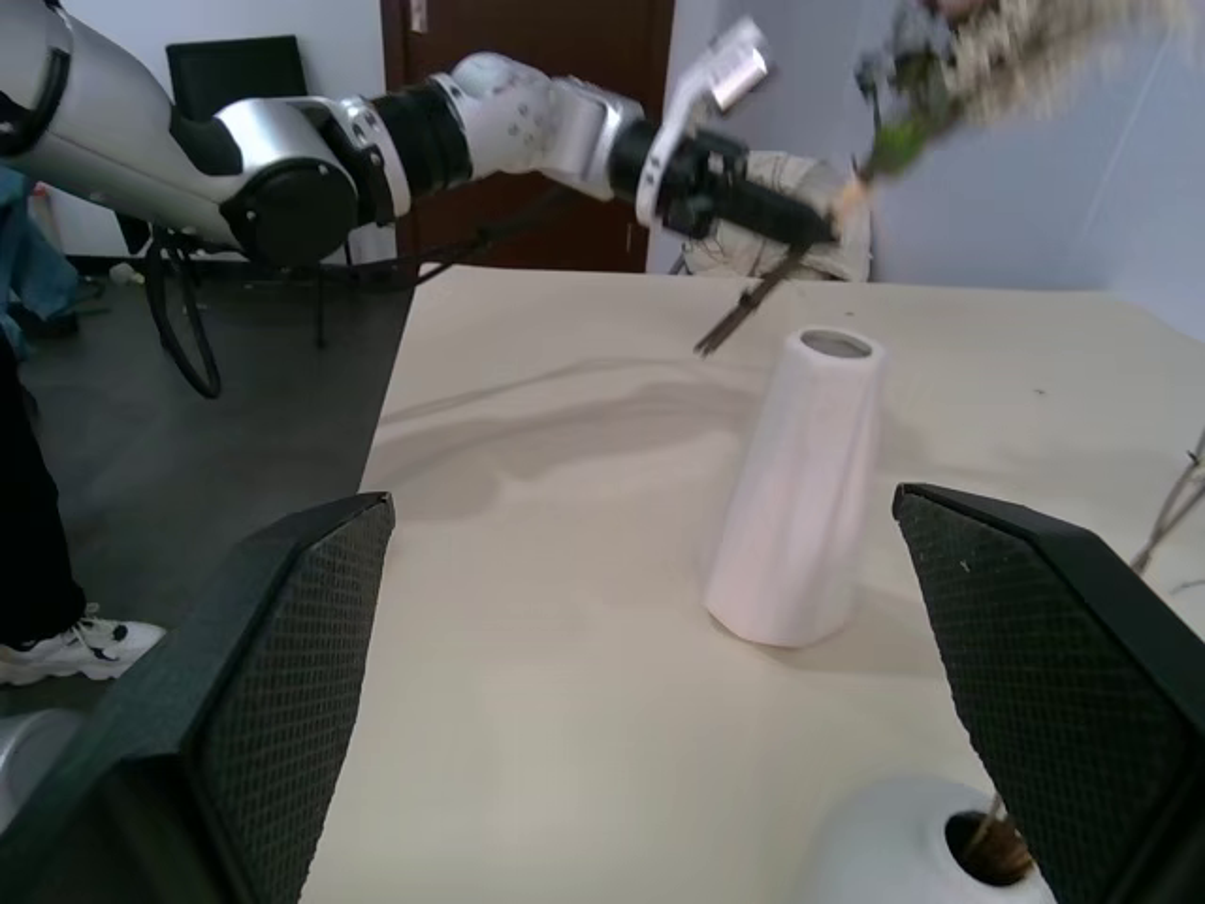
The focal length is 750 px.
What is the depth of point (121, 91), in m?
0.300
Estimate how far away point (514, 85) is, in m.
0.400
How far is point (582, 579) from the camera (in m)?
0.388
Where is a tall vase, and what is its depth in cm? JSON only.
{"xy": [801, 481], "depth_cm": 31.7}
